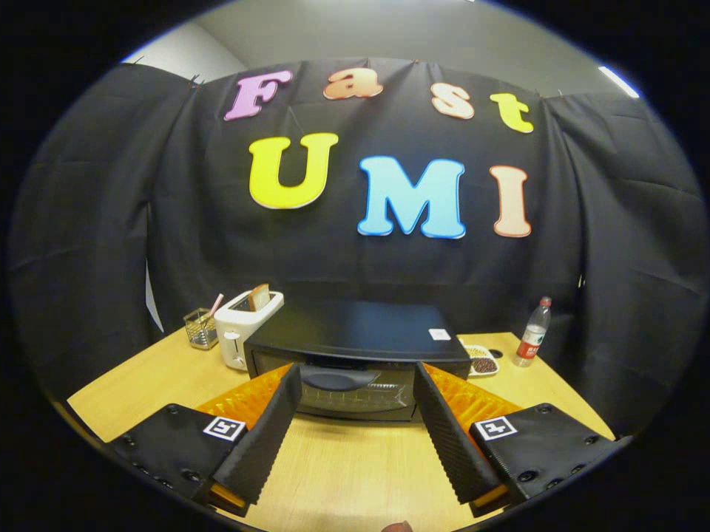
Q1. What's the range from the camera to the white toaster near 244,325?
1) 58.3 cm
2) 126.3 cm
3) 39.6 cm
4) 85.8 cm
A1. 3

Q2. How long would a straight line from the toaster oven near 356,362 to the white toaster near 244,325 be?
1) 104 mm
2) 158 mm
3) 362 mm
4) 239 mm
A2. 4

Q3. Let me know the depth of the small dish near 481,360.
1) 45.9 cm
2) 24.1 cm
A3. 1

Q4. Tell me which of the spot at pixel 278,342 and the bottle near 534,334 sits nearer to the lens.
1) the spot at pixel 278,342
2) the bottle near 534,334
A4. 1

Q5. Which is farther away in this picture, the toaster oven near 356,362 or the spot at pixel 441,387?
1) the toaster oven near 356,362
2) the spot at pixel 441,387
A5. 1

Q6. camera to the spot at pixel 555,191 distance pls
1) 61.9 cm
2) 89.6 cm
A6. 1

